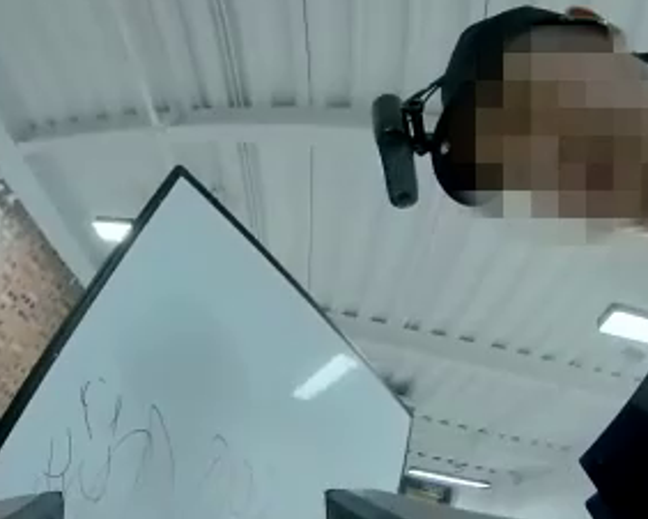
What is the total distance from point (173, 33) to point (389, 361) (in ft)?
10.35

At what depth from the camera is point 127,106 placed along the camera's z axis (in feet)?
6.11

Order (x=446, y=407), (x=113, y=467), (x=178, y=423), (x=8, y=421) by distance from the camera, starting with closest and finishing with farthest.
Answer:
(x=8, y=421) < (x=113, y=467) < (x=178, y=423) < (x=446, y=407)

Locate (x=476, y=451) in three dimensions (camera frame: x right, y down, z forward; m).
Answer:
(2.381, 2.637, 4.706)

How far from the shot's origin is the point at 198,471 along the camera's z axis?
1.624 ft

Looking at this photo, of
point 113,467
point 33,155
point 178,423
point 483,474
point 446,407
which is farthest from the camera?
point 483,474

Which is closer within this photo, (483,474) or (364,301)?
(364,301)

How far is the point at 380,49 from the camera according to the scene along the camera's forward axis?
1556 mm

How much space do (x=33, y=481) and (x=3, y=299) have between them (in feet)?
8.30

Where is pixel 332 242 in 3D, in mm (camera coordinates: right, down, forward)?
(57, -120, 2484)

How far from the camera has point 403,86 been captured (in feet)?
5.46

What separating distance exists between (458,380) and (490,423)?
3.834ft

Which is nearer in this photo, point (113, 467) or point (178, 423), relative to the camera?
point (113, 467)

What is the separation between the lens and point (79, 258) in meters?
2.68

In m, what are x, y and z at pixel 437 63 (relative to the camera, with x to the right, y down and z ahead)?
(0.542, -0.874, 1.563)

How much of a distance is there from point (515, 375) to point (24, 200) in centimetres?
420.3

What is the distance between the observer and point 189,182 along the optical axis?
2.230 feet

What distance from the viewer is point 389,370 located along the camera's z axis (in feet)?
11.65

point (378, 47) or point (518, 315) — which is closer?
point (378, 47)

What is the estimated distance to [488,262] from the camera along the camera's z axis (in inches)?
91.69

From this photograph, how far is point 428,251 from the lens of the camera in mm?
2372

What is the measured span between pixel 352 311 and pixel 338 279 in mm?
414

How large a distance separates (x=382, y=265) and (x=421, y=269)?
0.27m
